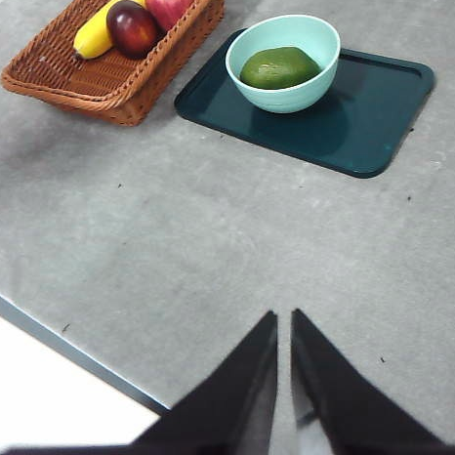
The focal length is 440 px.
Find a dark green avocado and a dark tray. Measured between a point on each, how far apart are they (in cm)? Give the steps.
Dark green avocado: at (278, 67), depth ~ 45.6 cm
Dark tray: at (371, 113), depth ~ 46.6 cm
Gap in the image plane ~ 10.8 cm
Depth gap = 46.6 - 45.6 = 1.0 cm
Straight-line distance = sqrt(gap in the image plane**2 + depth gap**2) = sqrt(10.8**2 + 1.0**2) = 10.8 cm
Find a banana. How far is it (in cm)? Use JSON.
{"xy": [103, 24], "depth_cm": 56.4}
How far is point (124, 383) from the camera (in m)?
0.36
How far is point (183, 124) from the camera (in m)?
0.51
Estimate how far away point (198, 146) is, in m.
0.49
